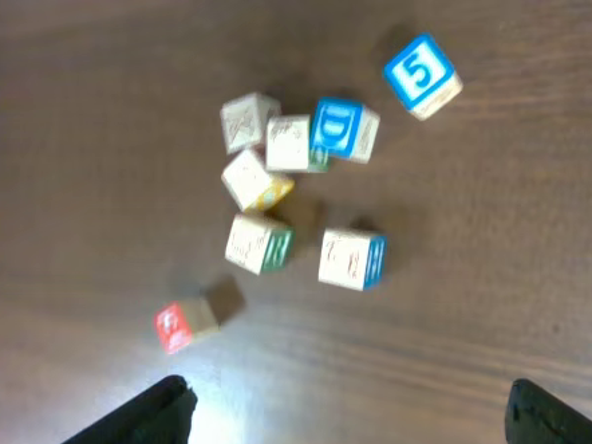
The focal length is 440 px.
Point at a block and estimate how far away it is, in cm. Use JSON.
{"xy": [422, 78], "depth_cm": 23.9}
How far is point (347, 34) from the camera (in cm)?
28.8
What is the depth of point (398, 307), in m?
0.285
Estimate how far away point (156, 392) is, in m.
0.082
